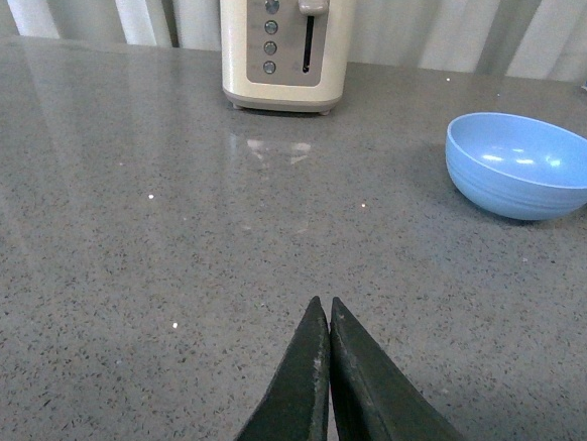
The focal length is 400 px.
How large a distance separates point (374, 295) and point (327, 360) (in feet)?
0.676

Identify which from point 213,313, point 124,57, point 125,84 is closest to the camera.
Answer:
point 213,313

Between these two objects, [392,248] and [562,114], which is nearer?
[392,248]

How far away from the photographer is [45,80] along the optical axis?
586 mm

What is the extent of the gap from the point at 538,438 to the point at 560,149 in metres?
0.293

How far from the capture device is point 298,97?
486mm

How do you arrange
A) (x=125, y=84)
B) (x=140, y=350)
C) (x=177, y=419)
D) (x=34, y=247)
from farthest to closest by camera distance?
(x=125, y=84)
(x=34, y=247)
(x=140, y=350)
(x=177, y=419)

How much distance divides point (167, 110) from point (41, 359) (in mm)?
380

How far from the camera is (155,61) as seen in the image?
687 mm

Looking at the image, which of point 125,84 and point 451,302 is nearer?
point 451,302

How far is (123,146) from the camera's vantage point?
44.2cm

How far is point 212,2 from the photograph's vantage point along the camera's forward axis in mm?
666

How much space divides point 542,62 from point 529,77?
2.9 cm

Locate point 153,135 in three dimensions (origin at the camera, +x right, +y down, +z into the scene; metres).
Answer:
(-0.163, -0.099, 0.466)

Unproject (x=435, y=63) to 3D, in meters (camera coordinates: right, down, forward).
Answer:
(0.247, -0.274, 0.710)

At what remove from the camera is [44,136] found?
45.2 centimetres

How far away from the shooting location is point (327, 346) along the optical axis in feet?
0.267

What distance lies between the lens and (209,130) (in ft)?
1.587

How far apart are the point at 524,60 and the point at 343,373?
0.785m

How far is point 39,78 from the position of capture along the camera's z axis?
592 mm

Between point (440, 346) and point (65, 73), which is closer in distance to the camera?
point (440, 346)

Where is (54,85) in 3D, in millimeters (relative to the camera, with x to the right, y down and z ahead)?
(-345, -196, 571)

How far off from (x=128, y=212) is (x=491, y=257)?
0.302m
